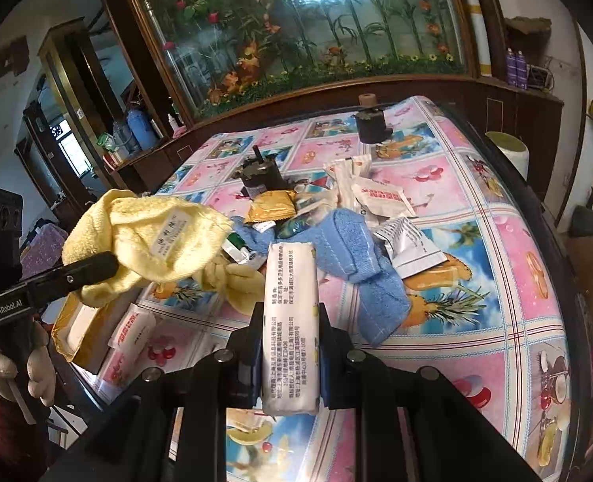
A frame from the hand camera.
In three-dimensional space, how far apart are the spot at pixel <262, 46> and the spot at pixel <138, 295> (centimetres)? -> 138.2 cm
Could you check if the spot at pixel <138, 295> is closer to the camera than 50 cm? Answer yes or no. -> yes
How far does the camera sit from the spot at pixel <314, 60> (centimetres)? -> 108.1 cm
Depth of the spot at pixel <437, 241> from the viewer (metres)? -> 0.227 m
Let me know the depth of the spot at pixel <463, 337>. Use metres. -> 0.151 m
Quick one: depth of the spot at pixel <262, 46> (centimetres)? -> 103.6 cm
